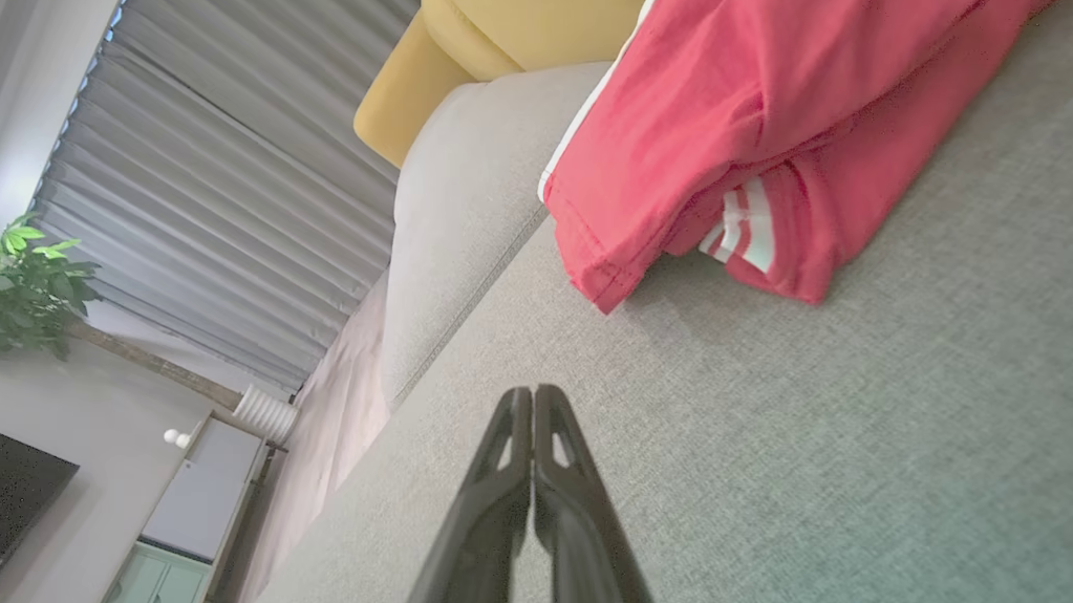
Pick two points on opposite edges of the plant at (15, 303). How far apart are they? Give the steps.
True span: about 69.3 cm
Edges: (9, 224), (20, 350)
Apparent span = sqrt((20 - 9)^2 + (350 - 224)^2) = 126 px
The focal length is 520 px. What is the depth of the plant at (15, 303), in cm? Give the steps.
Depth = focal length * true span / apparent span = 520 * 69.3 / 126 = 286.0 cm
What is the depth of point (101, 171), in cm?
316.6
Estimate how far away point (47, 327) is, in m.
2.815
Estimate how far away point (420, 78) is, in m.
2.466
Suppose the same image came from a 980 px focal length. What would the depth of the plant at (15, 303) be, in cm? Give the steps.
Depth = focal length * true span / apparent span = 980 * 69.3 / 126 = 539.0 cm
